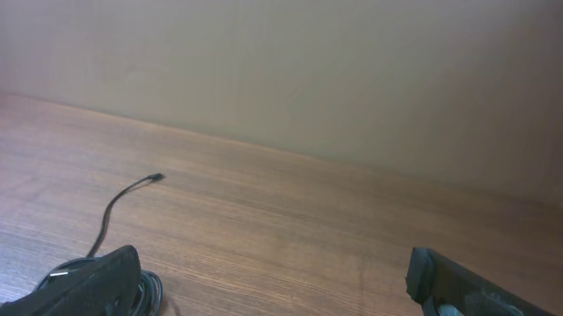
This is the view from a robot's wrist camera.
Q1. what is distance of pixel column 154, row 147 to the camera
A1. 0.554 m.

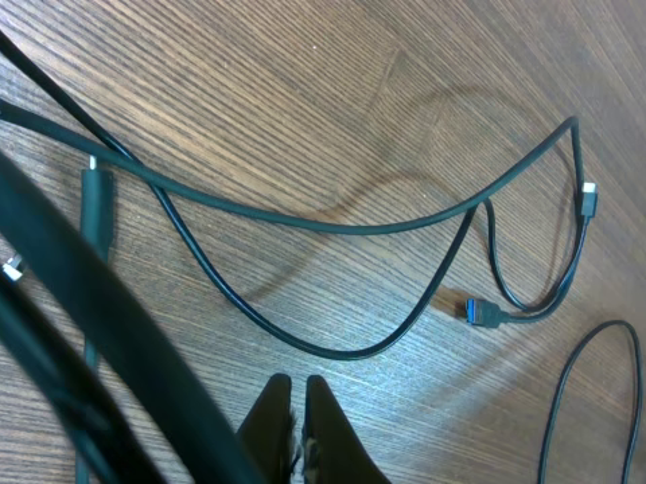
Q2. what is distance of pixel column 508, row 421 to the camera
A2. 0.273 m.

